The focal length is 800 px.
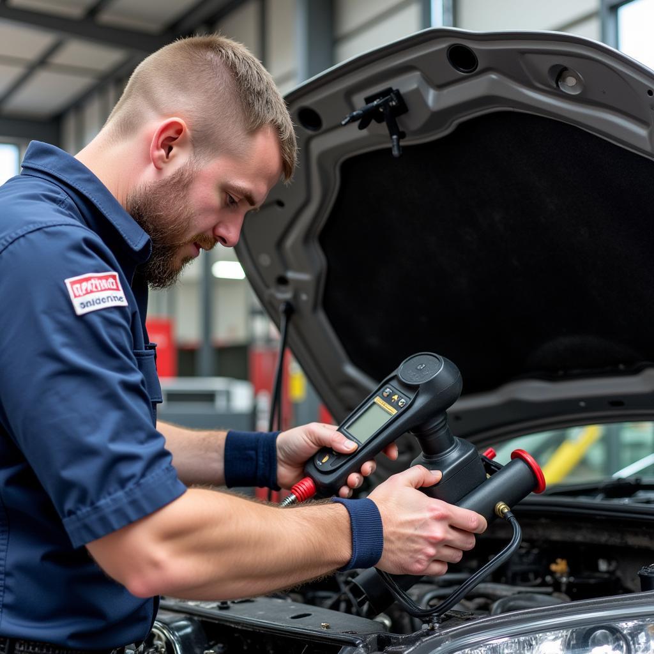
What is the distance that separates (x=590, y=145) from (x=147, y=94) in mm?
845

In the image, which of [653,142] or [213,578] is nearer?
[213,578]

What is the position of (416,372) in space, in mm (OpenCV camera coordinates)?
(171, 86, 1515)

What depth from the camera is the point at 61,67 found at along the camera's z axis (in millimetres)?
10836

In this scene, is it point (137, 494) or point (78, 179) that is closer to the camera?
point (137, 494)

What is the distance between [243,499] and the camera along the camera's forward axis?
1196 millimetres

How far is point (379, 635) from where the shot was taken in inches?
50.9

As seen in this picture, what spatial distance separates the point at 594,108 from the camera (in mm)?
1448

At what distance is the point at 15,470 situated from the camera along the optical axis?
1.14 metres

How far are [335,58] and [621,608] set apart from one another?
266 inches

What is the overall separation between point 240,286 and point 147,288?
15109mm

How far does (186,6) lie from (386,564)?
8837mm

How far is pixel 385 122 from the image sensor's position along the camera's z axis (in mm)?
1749

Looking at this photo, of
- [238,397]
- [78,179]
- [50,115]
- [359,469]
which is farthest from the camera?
[50,115]

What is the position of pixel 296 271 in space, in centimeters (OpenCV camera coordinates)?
(-9, -15, 221)

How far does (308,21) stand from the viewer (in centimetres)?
708

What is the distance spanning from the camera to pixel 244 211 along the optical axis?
4.93ft

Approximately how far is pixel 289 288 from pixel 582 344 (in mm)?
798

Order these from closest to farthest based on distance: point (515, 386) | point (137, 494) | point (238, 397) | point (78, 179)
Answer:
point (137, 494), point (78, 179), point (515, 386), point (238, 397)

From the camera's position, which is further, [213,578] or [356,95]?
[356,95]

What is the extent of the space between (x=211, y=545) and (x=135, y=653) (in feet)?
1.42

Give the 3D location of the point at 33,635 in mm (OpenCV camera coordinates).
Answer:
(-418, 439, 1134)

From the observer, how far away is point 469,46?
1.51m
